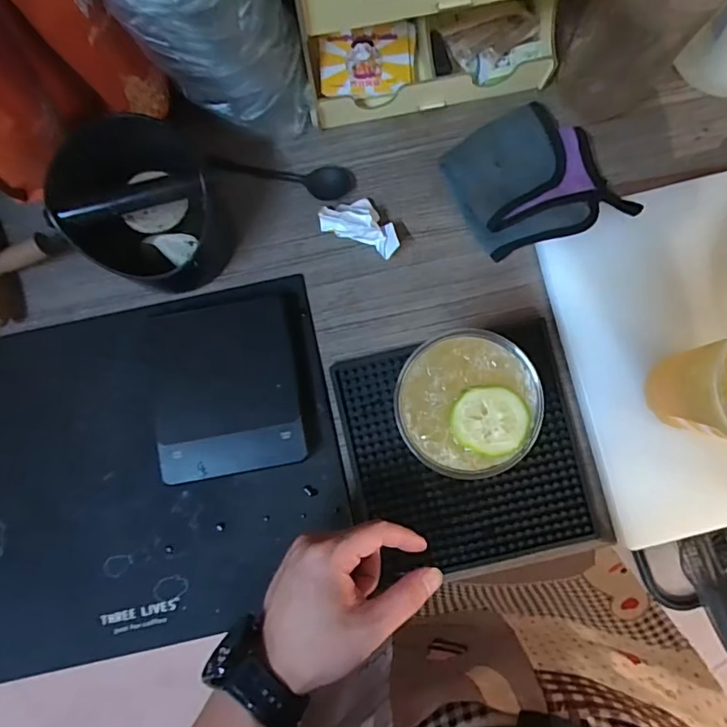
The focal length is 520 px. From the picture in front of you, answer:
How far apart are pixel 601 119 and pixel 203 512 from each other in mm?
521

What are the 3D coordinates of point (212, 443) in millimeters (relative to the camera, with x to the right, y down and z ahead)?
(-129, 68, 442)

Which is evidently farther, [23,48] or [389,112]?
[389,112]

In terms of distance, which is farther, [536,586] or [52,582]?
[536,586]

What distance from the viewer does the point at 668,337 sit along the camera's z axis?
45.5 cm

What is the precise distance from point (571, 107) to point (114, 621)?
0.628 meters

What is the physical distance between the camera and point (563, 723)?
29.1cm

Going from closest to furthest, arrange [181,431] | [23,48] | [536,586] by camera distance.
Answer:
[23,48]
[181,431]
[536,586]

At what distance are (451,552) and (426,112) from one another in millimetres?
402

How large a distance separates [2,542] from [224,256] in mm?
322

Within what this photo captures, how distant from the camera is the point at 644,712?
12.18 inches

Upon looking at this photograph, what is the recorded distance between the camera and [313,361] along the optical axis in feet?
1.529

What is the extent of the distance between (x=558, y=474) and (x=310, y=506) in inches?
8.67

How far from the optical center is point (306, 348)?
46.4 cm

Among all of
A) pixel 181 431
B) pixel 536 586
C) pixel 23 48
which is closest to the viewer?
pixel 23 48

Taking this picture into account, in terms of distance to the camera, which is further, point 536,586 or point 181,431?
point 536,586

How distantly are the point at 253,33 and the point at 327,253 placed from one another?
178mm

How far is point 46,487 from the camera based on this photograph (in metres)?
0.460

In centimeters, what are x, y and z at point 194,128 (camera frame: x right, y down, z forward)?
(-15.8, -22.0, 48.6)

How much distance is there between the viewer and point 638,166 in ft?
1.634

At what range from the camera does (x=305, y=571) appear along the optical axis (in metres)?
0.334

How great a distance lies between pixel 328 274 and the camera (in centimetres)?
47.7

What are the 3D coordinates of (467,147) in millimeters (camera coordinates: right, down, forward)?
(94, -194, 466)
